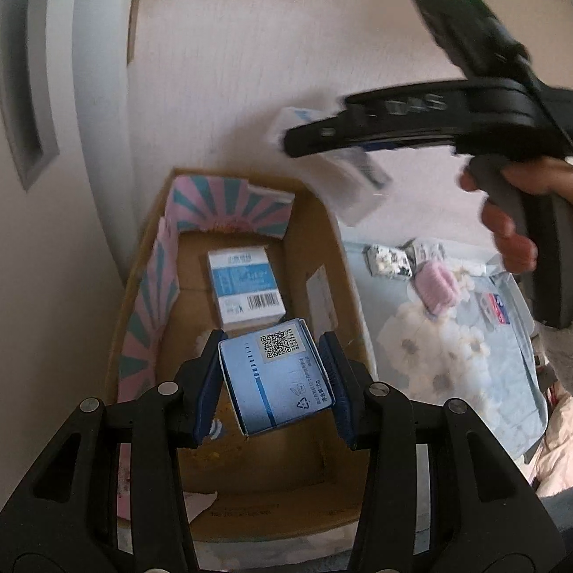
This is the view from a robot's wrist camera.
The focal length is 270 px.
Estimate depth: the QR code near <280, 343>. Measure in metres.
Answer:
0.10 metres
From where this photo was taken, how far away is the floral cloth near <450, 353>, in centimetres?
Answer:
32 centimetres
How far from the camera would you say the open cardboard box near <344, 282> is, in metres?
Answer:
0.23 metres
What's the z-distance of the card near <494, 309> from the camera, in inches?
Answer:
15 inches
